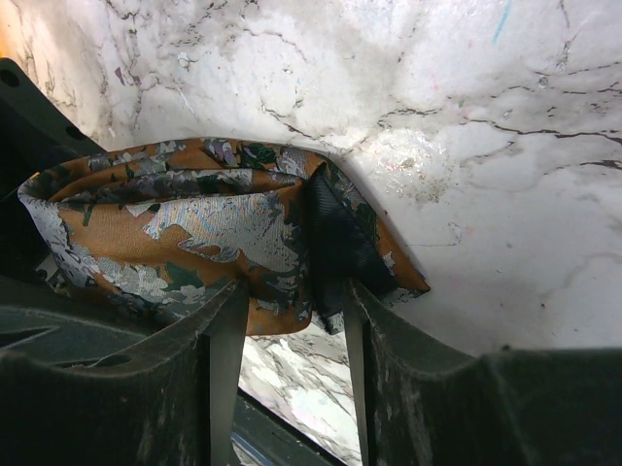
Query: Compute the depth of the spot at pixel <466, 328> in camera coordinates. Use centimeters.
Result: 12.5
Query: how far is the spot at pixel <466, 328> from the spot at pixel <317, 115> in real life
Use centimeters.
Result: 8.7
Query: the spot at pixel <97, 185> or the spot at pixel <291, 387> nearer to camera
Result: spot at pixel <97, 185>
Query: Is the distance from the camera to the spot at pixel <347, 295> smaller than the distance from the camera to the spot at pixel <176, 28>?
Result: Yes.
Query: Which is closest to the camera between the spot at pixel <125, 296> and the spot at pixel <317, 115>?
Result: spot at pixel <317, 115>
